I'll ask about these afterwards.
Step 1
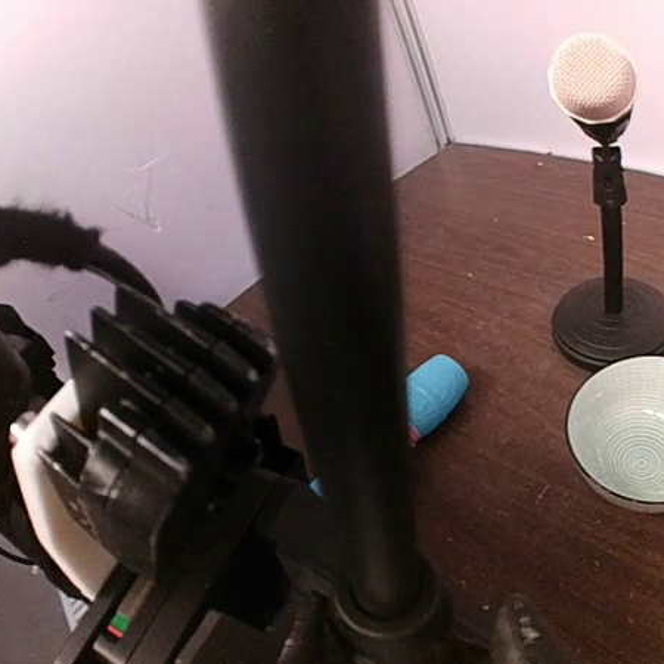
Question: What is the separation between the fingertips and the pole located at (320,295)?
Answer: 7.9 cm

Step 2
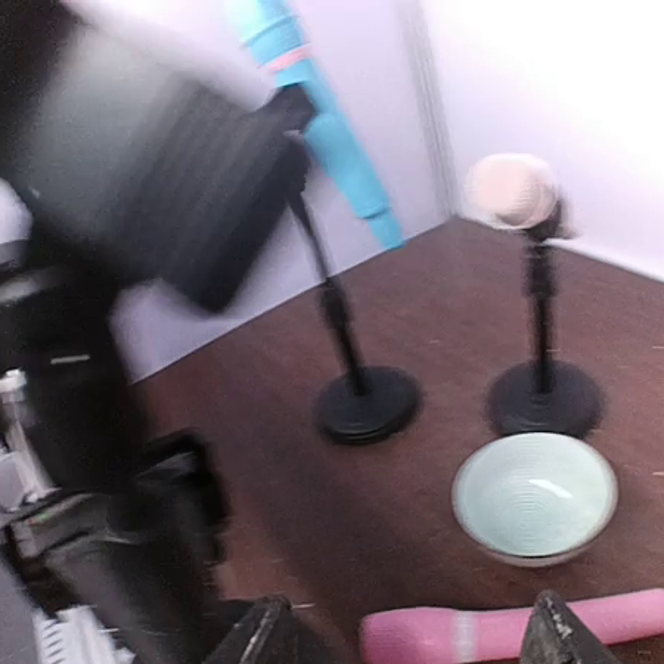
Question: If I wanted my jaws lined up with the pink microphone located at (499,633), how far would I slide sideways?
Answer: 6.0 cm to the right

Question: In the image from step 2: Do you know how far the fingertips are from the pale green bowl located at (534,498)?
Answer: 29.7 cm

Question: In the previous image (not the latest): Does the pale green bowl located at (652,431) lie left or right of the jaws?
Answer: right

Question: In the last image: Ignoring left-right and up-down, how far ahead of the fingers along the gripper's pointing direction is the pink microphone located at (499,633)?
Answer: 11.8 cm

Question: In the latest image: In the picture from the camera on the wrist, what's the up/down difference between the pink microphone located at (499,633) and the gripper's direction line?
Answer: 18.4 cm down

